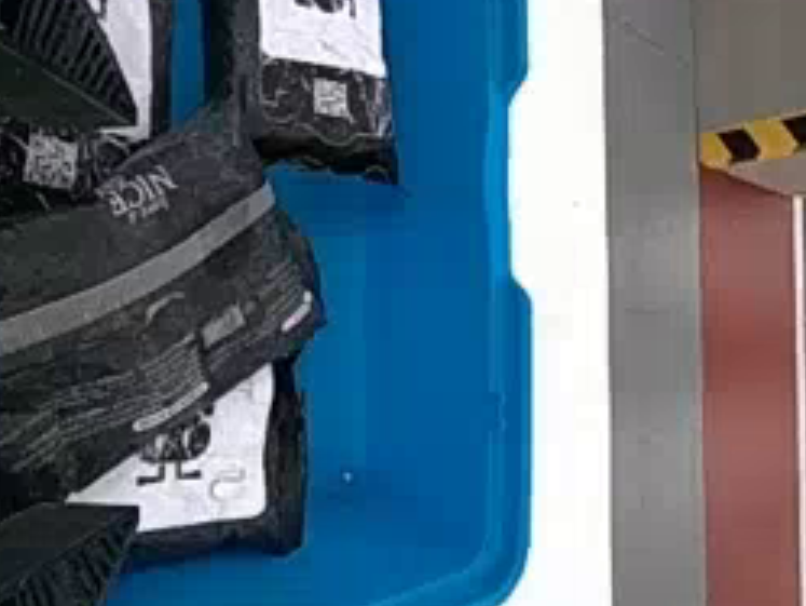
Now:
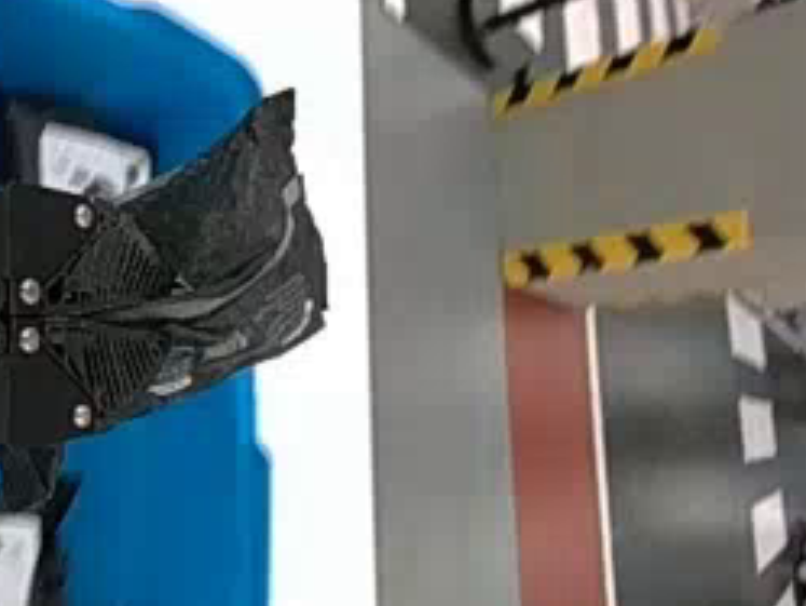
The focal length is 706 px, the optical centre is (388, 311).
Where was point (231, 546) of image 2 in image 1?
[485, 401]
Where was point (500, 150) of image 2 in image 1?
[702, 12]
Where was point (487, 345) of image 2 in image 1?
[679, 235]
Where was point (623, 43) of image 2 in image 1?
out of view
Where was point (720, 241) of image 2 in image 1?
out of view
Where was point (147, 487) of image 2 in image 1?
[379, 333]
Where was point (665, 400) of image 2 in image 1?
out of view
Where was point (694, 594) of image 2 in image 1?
out of view
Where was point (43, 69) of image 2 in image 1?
out of view
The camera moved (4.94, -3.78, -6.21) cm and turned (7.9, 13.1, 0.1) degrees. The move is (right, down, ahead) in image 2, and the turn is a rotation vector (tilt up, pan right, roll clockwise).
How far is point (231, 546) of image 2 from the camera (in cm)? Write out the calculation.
In image 1: (485, 401)
Lens distortion: small
Without the rotation = (485, 401) rotated by (-7.9, -13.1, -0.1) degrees = (323, 502)
Shift in x = 323 - 231 = 92 px
Pixels from centre = 323 - 388 = -65 px
Depth = (focal length * move right - pixels from centre * move ahead) / shift = (706 * 4.94 - (-65) * (-6.21)) / 92 = (3487.64 - 403.65) / 92 = 3083.99 / 92 = 33.5 cm
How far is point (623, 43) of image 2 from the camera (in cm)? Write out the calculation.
In image 1: out of view, so can't triangulate
Depth: about 440.1 cm
